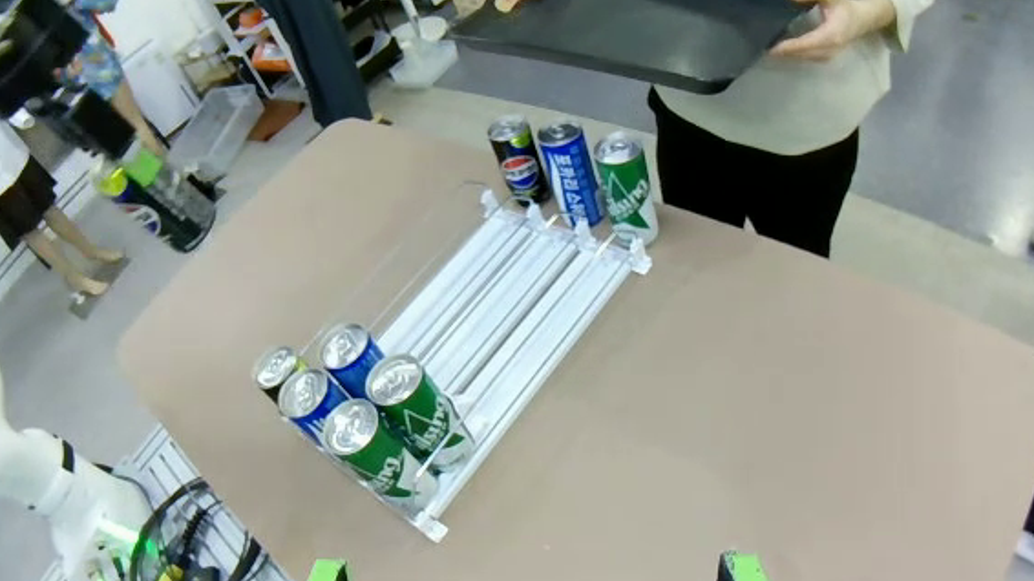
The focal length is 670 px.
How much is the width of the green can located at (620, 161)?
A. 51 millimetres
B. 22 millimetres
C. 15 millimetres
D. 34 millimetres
A
